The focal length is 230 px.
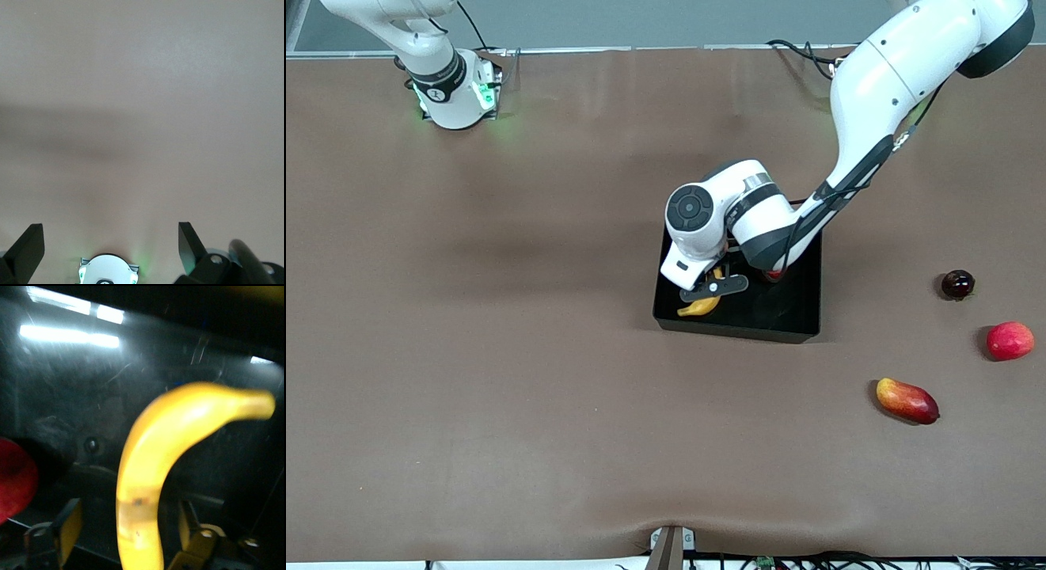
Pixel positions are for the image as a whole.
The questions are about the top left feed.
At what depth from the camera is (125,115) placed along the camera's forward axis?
603mm

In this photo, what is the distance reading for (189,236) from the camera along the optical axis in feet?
0.427

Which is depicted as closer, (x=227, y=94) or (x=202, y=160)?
(x=227, y=94)

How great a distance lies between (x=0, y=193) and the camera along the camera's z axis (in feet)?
2.175

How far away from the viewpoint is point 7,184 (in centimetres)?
65.5

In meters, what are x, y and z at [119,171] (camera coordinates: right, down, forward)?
(-0.063, 0.084, 0.645)

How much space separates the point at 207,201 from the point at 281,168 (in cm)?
21.7

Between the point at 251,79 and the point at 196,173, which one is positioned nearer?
the point at 251,79

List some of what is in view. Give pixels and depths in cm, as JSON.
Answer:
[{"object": "table", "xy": [110, 243], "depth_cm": 70.7}]

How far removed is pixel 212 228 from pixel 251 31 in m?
0.535

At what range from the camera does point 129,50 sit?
0.560 m

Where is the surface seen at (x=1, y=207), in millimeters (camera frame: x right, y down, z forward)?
(-435, 203, 675)

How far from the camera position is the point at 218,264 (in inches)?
4.12

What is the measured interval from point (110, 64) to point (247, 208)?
1.805 feet

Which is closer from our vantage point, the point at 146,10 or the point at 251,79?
the point at 146,10

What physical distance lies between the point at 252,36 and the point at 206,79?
0.457 ft

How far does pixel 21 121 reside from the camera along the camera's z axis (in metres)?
0.605

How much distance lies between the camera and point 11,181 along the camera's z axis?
65.2 centimetres
